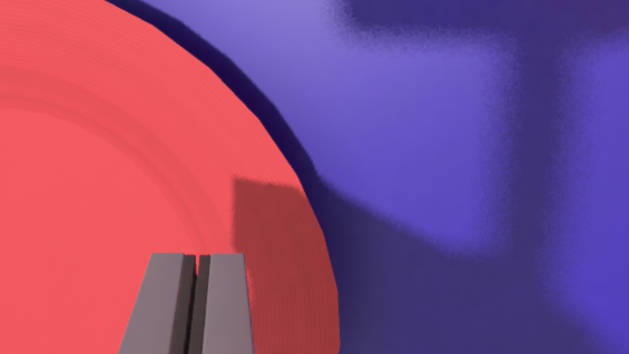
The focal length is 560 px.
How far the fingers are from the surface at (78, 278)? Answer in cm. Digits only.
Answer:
8.9
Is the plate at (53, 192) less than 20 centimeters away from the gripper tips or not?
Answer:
yes
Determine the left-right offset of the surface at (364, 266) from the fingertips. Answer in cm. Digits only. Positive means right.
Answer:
4.4
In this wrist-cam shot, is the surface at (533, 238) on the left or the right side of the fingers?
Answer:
right
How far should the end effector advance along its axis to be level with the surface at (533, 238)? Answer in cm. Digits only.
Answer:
3.6
